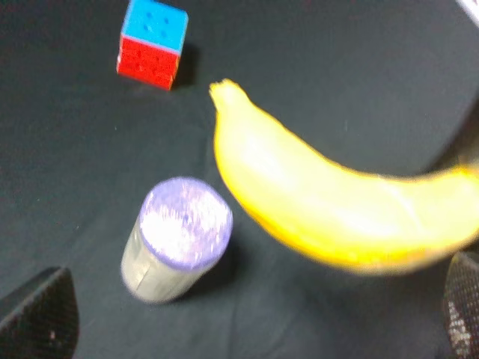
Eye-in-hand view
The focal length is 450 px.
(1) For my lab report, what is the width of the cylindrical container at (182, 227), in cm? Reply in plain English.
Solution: It measures about 6.1 cm.
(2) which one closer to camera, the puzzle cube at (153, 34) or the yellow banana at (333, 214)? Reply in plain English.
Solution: The nearer one is the yellow banana.
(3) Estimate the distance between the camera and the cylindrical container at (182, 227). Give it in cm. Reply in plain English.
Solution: That's 29.8 cm.
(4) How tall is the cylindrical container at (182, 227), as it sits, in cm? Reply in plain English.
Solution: I'd say 11.7 cm.
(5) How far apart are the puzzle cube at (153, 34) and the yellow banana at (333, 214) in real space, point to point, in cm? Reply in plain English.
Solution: I'd say 32.1 cm.
